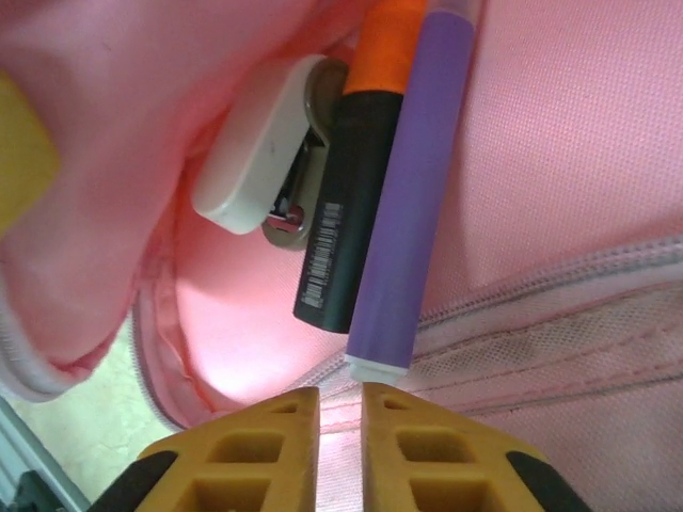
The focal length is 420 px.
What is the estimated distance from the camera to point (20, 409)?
0.473 meters

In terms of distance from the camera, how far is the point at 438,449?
73mm

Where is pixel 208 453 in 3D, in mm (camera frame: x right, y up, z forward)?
(-21, -31, 65)

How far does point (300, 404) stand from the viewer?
81 mm

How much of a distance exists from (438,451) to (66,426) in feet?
1.532

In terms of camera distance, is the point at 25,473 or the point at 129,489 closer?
the point at 129,489

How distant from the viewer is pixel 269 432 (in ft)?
0.235

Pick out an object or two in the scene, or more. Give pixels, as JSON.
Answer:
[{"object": "purple pen", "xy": [411, 203]}, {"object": "white stapler", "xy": [251, 149]}, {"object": "black-and-orange marker", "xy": [352, 203]}]

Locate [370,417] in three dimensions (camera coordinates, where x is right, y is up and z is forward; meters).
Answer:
(0.005, -0.030, 0.076)

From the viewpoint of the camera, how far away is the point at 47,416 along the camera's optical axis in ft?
1.431

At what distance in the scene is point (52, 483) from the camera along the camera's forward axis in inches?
16.10

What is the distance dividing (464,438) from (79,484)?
453 millimetres

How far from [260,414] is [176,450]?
1.6 centimetres

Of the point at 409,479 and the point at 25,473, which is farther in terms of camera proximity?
the point at 25,473

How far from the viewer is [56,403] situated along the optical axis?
1.409ft

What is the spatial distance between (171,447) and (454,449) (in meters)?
0.047

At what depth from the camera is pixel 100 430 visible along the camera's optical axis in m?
0.376
